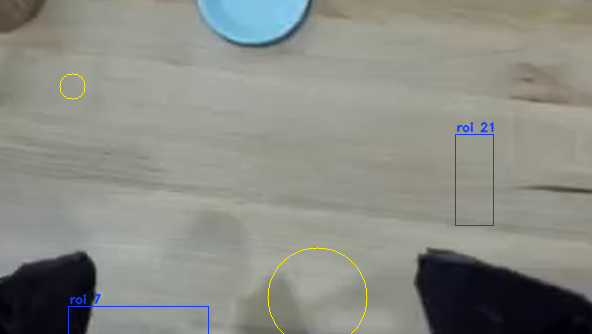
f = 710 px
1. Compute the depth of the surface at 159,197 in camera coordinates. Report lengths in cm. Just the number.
49.1
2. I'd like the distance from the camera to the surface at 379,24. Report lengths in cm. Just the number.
51.3
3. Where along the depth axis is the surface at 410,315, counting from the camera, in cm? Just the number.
47.7
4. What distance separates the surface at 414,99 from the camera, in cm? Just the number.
50.3
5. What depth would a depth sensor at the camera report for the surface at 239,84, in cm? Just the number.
50.5
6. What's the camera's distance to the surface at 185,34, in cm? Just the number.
51.2
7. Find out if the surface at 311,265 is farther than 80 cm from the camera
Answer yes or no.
no
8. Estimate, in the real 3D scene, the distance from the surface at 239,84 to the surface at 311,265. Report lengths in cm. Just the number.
13.7
